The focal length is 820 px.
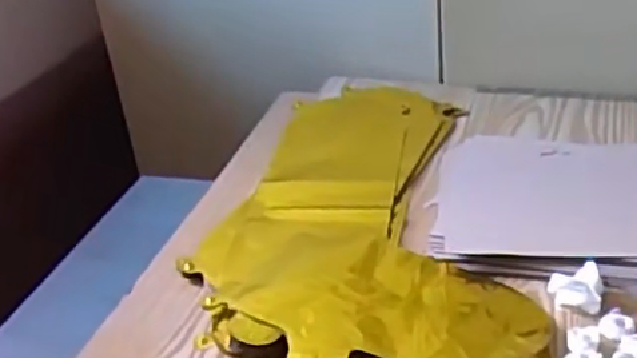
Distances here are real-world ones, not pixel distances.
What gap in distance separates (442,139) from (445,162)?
0.050 meters

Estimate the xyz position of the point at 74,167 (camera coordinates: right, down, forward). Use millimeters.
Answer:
(-453, -21, 1512)

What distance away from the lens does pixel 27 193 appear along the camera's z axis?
142.5cm

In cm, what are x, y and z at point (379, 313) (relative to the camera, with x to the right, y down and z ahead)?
(4.5, 9.8, 60.1)

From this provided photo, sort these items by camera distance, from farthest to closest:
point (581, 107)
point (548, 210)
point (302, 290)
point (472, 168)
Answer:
1. point (581, 107)
2. point (472, 168)
3. point (548, 210)
4. point (302, 290)

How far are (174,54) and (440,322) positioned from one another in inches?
30.73

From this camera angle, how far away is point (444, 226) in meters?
0.687

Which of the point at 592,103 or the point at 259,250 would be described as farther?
the point at 592,103

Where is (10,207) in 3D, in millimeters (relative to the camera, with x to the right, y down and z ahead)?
(-531, 49, 1397)

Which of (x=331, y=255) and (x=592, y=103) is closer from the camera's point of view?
(x=331, y=255)

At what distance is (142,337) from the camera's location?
2.030 feet

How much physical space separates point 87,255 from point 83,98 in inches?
30.47

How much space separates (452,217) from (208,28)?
67.6cm

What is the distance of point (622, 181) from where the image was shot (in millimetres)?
717

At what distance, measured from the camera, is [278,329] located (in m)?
0.590

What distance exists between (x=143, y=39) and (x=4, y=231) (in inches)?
17.52

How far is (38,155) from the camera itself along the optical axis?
143.1cm

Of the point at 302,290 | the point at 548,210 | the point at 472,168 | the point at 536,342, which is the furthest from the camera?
the point at 472,168

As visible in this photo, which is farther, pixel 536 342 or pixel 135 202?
pixel 135 202

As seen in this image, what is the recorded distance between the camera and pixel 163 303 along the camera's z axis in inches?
25.64

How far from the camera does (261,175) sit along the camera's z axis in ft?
2.653

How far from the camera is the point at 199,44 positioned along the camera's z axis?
1.260 metres

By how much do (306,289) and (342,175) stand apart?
188 millimetres
